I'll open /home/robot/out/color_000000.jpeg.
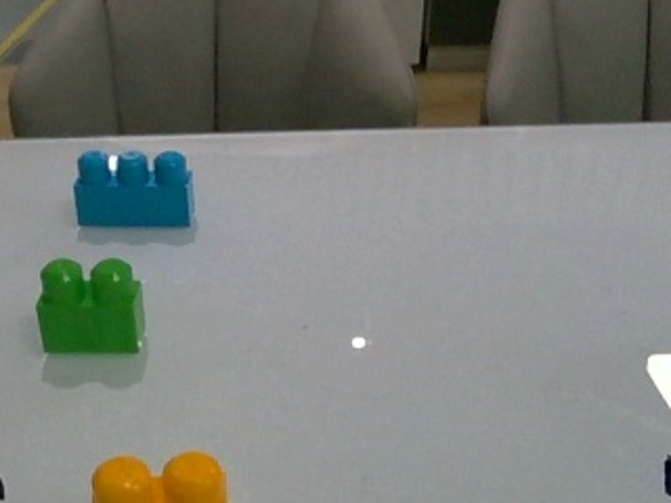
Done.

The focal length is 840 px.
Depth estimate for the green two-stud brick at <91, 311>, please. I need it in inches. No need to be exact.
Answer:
20 inches
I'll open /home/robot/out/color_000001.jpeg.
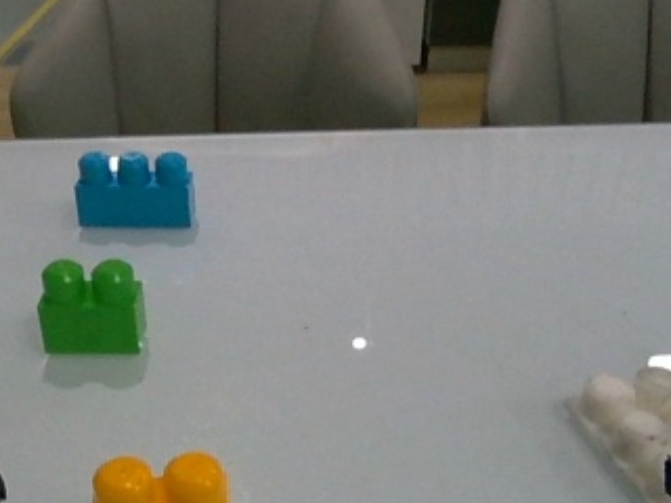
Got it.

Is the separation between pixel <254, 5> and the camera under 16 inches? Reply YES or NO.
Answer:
NO
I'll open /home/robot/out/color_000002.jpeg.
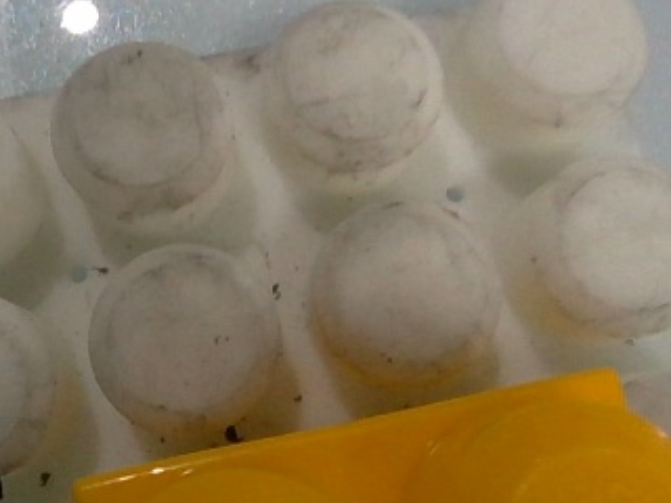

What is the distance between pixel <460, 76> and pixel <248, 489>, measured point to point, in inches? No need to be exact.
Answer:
3 inches
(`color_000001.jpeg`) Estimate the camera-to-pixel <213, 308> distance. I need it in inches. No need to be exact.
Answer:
23 inches
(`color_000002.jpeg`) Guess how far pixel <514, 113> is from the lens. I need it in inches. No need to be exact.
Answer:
5 inches
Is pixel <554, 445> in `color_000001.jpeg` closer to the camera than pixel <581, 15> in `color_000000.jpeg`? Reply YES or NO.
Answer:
YES
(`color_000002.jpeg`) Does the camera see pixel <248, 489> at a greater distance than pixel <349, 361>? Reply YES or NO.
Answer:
NO
